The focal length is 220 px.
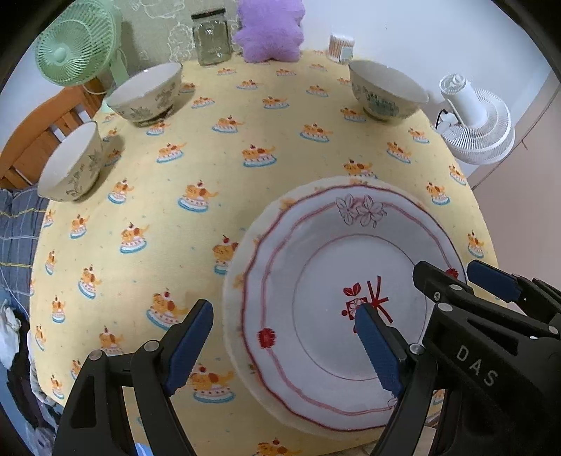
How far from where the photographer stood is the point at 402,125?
0.268m

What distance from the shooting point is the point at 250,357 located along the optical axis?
0.387 ft

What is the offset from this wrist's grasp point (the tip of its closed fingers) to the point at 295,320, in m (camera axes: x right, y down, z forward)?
(0.009, 0.016, 0.009)

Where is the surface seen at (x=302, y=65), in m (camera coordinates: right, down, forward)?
(0.039, -0.362, 0.322)

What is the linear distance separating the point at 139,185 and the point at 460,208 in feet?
1.365

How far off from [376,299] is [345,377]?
6.3 cm

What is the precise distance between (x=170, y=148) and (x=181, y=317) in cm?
20.6

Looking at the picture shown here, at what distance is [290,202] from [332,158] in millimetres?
111

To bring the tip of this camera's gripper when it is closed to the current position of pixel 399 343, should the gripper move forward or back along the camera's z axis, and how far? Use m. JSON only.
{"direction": "back", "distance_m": 0.058}

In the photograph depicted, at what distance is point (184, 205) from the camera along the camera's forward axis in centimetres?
20.2

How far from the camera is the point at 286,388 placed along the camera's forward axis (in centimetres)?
11.2

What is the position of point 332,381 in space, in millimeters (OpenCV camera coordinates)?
(34, 94, 124)

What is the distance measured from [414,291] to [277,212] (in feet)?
0.421

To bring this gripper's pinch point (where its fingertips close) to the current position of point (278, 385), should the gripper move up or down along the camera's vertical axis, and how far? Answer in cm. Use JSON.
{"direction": "down", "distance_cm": 5.1}

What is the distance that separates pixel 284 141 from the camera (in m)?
0.235

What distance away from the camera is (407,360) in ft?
0.207

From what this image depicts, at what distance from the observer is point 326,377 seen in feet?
0.412

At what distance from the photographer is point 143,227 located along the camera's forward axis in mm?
191

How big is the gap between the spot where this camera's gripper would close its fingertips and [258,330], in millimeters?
23

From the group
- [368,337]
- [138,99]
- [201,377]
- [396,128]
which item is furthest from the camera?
[396,128]

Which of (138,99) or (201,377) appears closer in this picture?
(201,377)

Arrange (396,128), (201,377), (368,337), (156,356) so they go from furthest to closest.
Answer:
(396,128) > (201,377) > (368,337) > (156,356)

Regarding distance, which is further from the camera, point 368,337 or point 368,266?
point 368,266

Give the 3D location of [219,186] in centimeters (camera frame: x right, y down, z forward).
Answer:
(-6.5, -6.0, 20.9)

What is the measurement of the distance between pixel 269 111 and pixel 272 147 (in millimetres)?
78

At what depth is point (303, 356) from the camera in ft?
0.428
